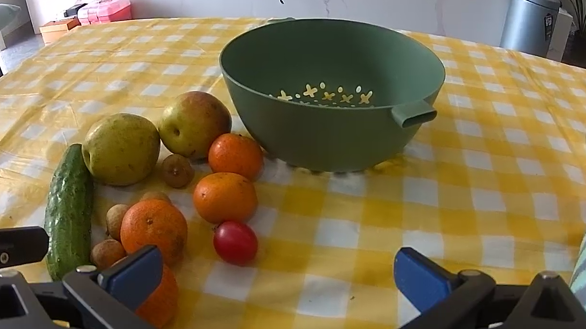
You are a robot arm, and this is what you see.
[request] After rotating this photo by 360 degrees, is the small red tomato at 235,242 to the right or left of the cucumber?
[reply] right
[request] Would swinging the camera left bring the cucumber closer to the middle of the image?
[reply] yes
